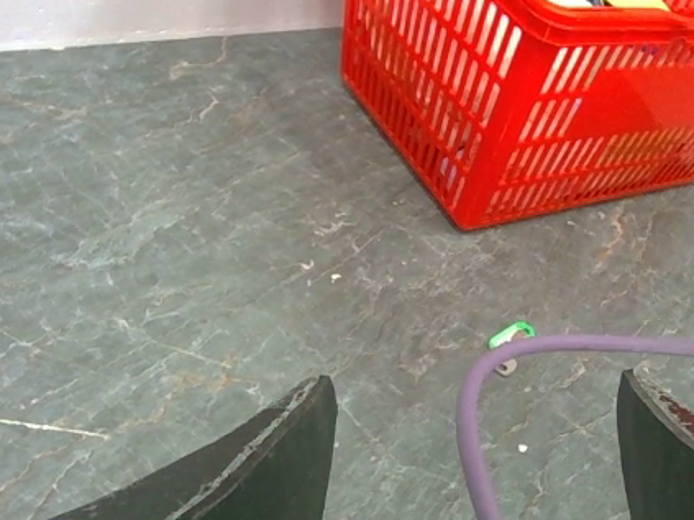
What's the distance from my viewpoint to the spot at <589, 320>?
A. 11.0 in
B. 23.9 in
B. 23.9 in
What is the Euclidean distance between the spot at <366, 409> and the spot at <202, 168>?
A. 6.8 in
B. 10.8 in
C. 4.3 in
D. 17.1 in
B. 10.8 in
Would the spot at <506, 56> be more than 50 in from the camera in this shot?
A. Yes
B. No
B. No
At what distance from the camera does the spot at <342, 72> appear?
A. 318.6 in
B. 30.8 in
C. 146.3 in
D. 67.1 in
B. 30.8 in
